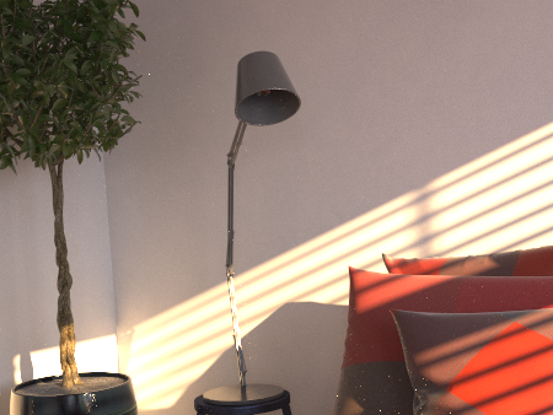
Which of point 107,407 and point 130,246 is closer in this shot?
point 107,407

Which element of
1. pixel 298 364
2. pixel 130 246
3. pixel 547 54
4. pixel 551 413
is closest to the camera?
pixel 551 413

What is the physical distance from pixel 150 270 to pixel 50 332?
1.48ft

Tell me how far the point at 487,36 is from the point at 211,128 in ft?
3.90

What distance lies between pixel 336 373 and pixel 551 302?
3.92 feet

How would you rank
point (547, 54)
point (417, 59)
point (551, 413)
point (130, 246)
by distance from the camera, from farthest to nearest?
point (130, 246), point (417, 59), point (547, 54), point (551, 413)

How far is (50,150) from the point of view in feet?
11.9

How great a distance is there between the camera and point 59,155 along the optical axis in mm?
3826

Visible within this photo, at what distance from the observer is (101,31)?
3.65 m

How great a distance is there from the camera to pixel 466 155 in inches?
137

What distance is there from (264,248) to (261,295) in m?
0.18

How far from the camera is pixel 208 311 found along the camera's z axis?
423 cm

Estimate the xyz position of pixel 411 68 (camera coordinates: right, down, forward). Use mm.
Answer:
(443, -456, 3590)

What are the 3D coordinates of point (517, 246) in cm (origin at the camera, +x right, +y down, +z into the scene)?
(76, 12, 338)

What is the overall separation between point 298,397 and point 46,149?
4.11 feet

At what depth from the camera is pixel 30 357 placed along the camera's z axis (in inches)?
166

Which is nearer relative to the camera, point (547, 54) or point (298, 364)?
point (547, 54)

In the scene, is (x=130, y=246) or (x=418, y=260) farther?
(x=130, y=246)

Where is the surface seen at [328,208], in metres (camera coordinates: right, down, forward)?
(0.18, 0.00, 3.84)

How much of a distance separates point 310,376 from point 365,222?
623 mm

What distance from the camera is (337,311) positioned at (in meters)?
3.84

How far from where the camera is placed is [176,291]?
4328 mm

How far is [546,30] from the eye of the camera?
10.8 ft
